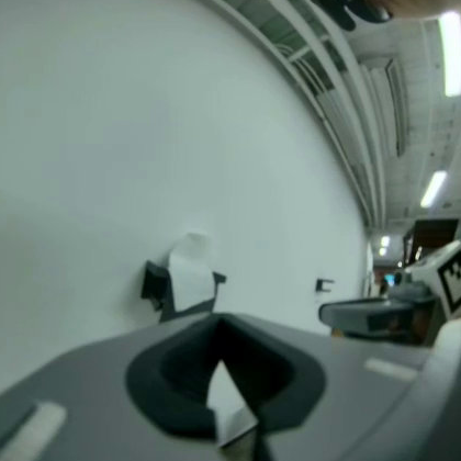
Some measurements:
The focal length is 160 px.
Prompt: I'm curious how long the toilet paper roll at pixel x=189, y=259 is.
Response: Around 163 millimeters.

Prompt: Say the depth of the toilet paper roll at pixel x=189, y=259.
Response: Around 365 millimeters.

